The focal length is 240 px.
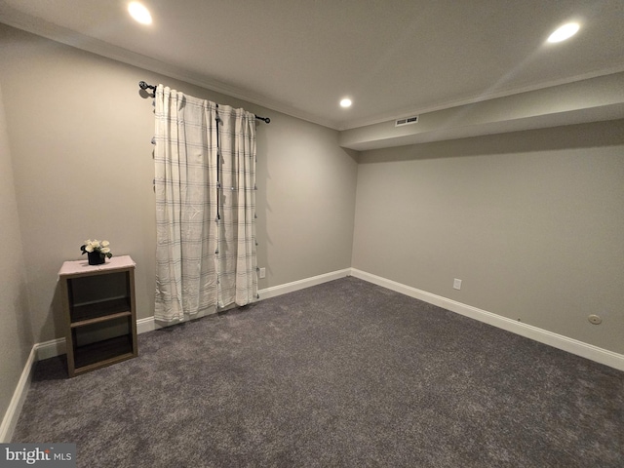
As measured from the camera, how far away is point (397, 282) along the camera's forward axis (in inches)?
142

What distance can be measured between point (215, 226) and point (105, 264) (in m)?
0.93

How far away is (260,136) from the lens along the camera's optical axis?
279 cm

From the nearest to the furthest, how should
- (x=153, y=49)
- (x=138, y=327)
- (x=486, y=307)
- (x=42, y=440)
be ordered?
(x=42, y=440) < (x=153, y=49) < (x=138, y=327) < (x=486, y=307)

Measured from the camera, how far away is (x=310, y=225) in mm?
3512

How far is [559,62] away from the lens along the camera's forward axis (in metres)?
1.71

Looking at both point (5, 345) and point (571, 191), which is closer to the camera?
point (5, 345)

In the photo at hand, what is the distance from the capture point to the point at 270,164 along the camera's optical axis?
2930 millimetres

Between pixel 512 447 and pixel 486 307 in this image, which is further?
pixel 486 307

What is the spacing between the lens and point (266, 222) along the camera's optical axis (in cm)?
302

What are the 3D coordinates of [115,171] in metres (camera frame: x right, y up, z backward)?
(-1.64, 0.53, -1.98)

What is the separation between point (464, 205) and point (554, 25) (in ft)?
5.94

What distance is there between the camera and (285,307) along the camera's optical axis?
2910 mm

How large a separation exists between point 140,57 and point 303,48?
1.36 meters

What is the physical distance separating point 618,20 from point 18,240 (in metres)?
3.92

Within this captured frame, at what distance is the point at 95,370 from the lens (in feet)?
5.71

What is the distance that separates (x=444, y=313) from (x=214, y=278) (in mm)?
2761

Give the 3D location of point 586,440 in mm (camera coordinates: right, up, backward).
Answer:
(1618, -1215, -1395)

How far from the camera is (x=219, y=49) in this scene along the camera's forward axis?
179 cm

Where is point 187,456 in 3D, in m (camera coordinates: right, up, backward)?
(-0.63, -1.13, -1.20)

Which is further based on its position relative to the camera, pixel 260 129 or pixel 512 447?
pixel 260 129

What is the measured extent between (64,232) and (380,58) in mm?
2780

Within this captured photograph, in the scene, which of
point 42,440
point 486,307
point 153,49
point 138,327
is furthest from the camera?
point 486,307
